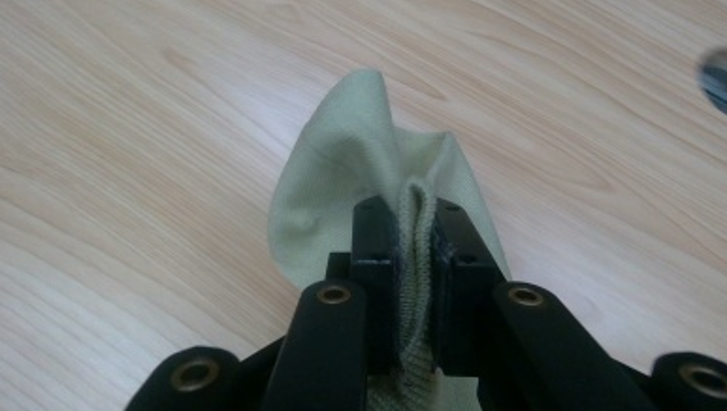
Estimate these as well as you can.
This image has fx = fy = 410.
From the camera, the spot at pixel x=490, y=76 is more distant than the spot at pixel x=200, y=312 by 46 millimetres.
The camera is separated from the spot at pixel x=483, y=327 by 77 millimetres.
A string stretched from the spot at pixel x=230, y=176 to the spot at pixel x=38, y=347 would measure 110 millimetres.
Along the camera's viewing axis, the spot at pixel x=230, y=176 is 201 millimetres out.
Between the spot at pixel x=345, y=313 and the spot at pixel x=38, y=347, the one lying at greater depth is the spot at pixel x=38, y=347.
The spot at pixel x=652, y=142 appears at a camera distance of 221 millimetres.
